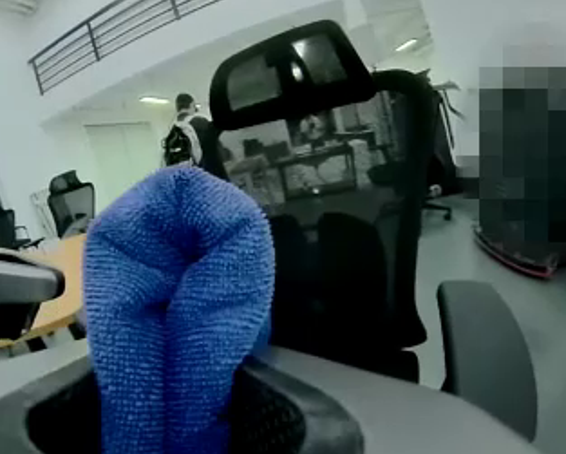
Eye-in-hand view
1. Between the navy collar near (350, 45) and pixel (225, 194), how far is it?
Not in this picture
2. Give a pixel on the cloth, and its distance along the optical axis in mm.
(176, 312), 75 millimeters
